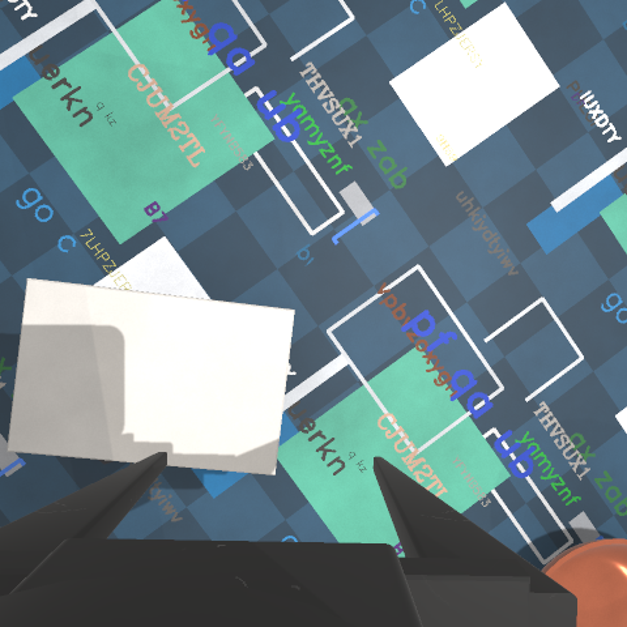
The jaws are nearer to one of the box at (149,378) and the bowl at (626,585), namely the box.
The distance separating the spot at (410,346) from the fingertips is 16.2 centimetres.
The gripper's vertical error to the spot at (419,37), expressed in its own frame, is 21.3 centimetres up.
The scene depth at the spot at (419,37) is 29.6 centimetres.
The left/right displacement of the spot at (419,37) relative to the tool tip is 8.0 centimetres to the right.
